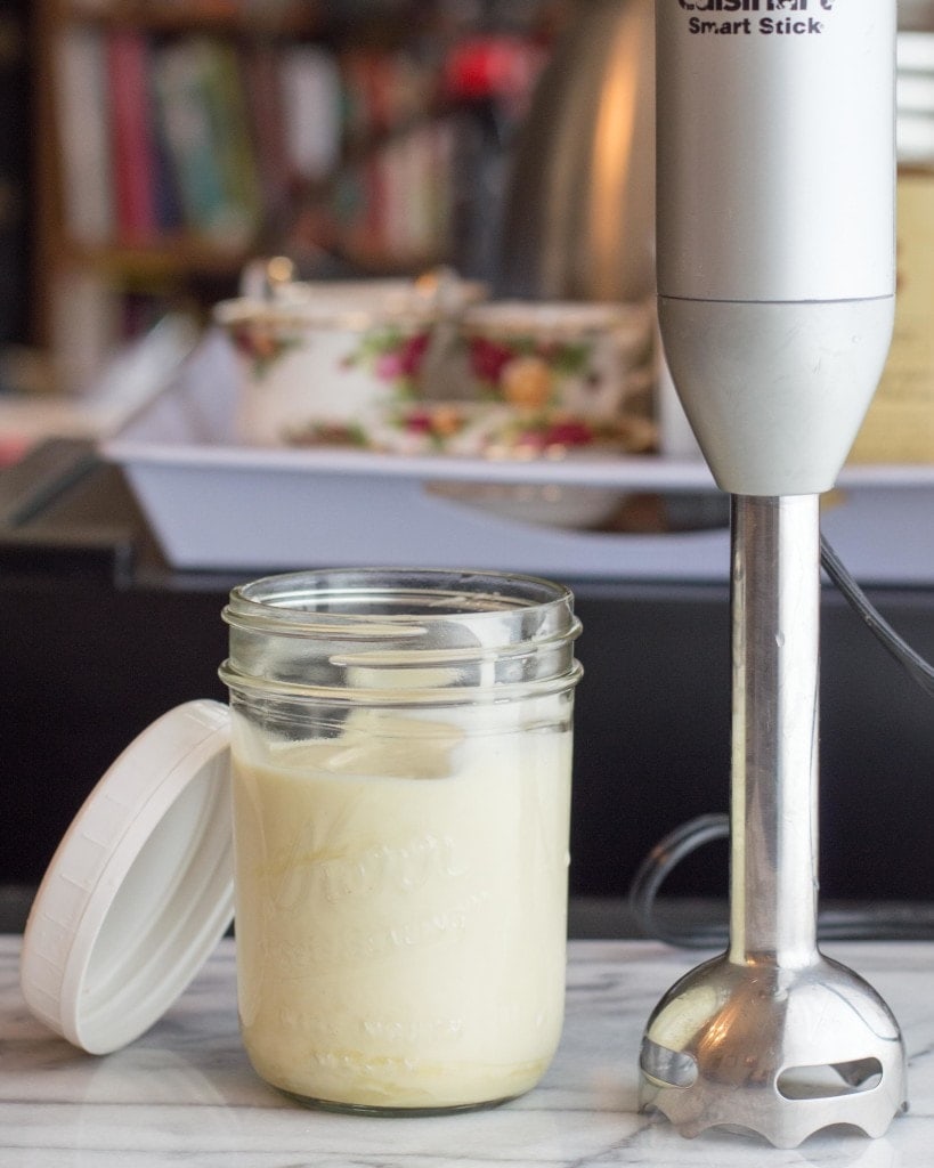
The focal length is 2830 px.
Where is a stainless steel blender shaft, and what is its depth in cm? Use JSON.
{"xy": [771, 966], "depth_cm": 68.4}
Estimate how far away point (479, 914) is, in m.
0.69
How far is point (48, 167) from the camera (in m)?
2.85
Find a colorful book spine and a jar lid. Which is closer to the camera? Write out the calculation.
Colorful book spine: at (131, 136), depth ≈ 281.1 cm
Jar lid: at (136, 885), depth ≈ 74.7 cm
Depths: 74.7 < 281.1
Closer: jar lid
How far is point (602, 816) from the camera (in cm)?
84.3
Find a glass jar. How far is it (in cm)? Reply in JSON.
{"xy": [403, 830], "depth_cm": 67.8}
